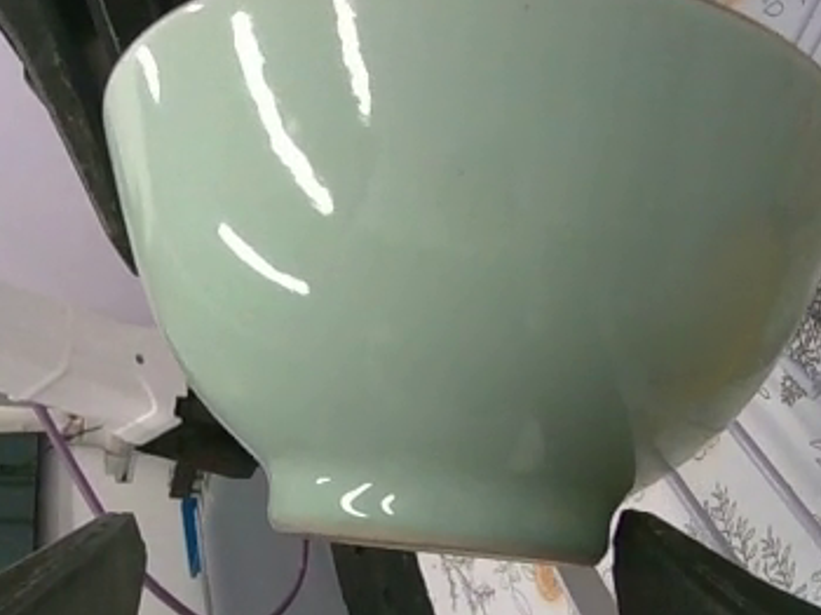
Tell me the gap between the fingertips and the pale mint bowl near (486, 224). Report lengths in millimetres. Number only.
63
